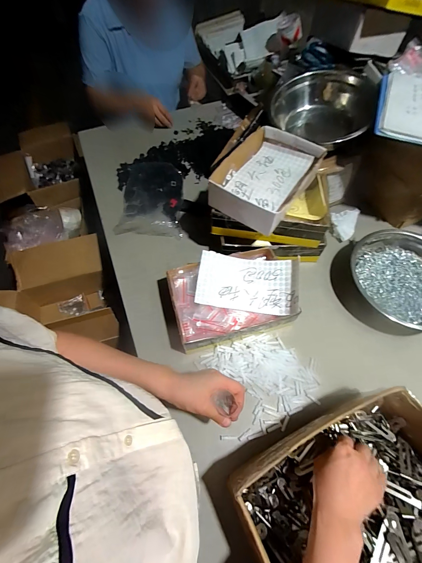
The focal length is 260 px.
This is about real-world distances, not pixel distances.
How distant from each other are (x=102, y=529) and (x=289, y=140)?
26.79 inches

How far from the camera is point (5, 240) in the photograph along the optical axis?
100.6 centimetres

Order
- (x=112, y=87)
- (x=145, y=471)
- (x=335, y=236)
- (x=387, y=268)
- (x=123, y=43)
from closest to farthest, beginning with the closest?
(x=145, y=471) < (x=387, y=268) < (x=335, y=236) < (x=123, y=43) < (x=112, y=87)

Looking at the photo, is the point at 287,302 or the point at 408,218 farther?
the point at 408,218

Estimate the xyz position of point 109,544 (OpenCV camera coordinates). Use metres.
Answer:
(-0.079, 0.205, 0.207)

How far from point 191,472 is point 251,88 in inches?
48.38

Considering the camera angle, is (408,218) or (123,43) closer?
(408,218)

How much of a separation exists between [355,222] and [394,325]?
290 millimetres

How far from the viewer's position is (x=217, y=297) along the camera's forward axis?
0.547 meters

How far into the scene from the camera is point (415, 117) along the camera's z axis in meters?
0.534

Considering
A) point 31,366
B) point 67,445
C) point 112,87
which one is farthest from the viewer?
point 112,87

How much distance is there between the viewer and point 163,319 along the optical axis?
611mm

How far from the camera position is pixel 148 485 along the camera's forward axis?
11.58 inches

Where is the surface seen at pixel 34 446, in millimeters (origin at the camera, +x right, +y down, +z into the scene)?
(-141, 131, 210)

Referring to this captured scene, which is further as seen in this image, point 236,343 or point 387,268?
point 387,268

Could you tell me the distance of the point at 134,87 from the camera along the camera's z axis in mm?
922

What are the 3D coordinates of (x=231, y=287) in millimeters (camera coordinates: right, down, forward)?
(43, 13, 559)

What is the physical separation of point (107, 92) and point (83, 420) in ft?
3.635

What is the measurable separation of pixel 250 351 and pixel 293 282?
0.564ft

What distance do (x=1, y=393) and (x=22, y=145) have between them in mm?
1343

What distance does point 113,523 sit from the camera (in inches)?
8.67

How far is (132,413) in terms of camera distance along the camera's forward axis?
33.5 cm

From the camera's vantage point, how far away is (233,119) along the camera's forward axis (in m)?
0.922
